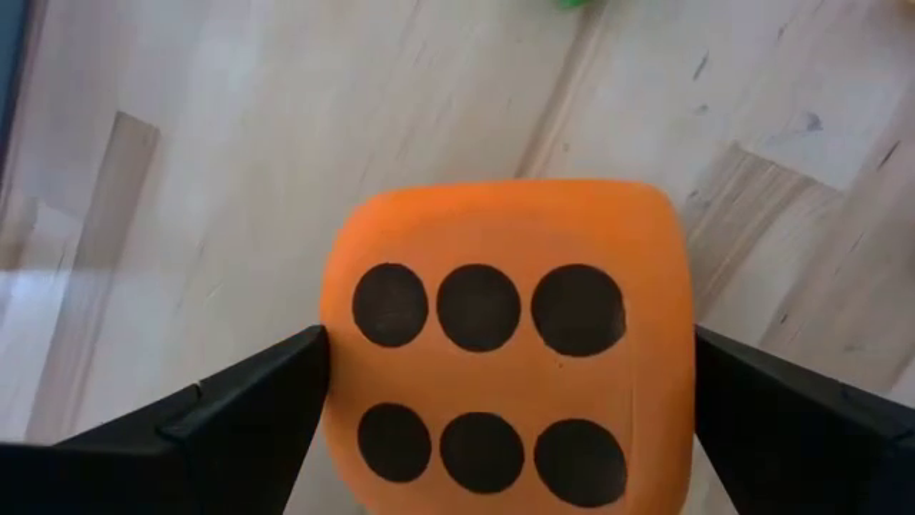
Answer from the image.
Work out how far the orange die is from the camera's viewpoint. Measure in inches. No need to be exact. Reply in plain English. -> Along the camera's viewing axis, the orange die is 4 inches out.
